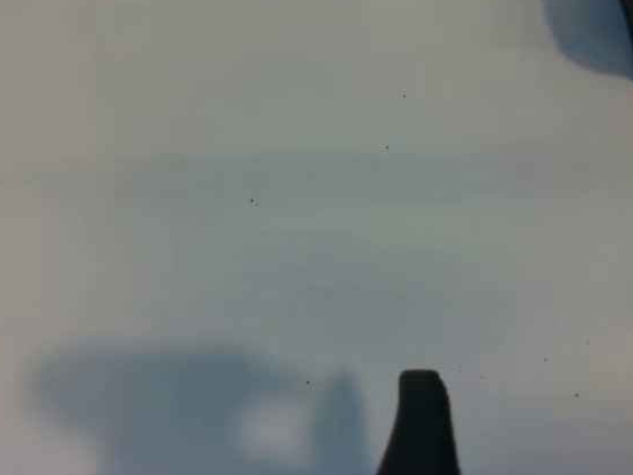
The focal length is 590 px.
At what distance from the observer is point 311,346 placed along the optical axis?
30.3 centimetres

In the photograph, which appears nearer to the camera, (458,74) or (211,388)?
(211,388)

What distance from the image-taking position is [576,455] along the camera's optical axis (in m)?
0.278

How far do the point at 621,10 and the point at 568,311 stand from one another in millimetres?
241

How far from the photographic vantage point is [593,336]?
304 mm

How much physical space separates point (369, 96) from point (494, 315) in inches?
6.29

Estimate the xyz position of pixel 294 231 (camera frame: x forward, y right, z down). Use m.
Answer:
(0.333, -0.012, -0.004)

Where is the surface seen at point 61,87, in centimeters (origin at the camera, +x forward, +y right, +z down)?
(38.1, -16.2, -9.6)

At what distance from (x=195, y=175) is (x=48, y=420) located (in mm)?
148

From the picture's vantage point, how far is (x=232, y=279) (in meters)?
0.320

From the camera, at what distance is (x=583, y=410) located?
28.7cm

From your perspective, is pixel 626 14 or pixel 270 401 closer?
pixel 270 401

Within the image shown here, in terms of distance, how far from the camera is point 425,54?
0.393m

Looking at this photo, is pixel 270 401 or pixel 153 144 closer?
pixel 270 401

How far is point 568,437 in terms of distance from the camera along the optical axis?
0.923ft

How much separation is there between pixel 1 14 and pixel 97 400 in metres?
0.283

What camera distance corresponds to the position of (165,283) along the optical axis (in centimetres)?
31.9

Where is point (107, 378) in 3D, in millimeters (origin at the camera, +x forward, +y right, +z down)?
(297, -101, 69)

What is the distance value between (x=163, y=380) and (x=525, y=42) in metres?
0.315

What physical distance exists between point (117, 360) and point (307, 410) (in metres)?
0.098

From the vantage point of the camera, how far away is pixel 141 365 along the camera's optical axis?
300mm
